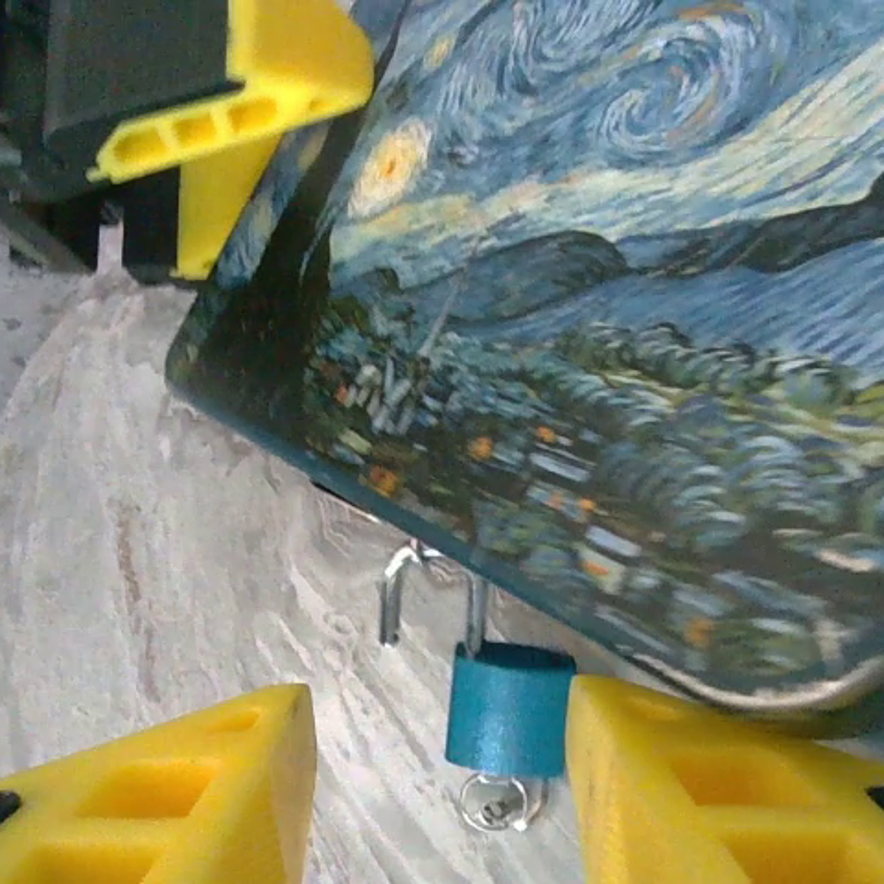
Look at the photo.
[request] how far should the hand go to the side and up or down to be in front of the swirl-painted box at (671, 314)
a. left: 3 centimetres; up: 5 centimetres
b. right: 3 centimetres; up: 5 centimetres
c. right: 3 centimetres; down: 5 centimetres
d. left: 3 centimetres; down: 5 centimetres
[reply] b.
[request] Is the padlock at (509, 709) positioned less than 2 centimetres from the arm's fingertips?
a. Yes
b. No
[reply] b.
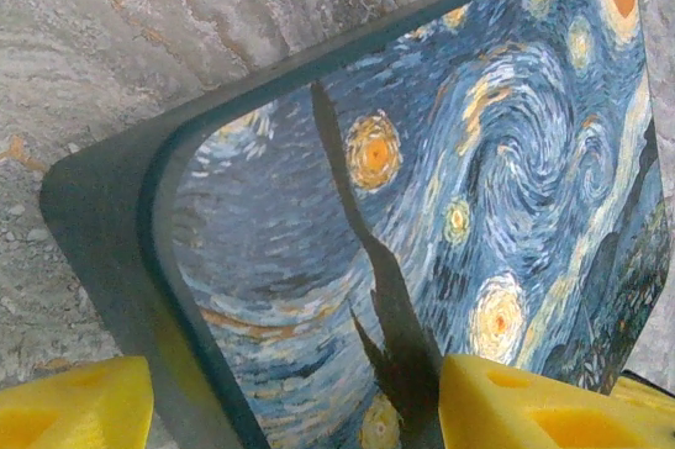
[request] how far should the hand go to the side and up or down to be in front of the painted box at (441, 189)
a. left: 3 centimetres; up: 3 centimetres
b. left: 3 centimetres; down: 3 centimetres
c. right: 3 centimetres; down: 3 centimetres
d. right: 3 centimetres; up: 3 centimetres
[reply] d.
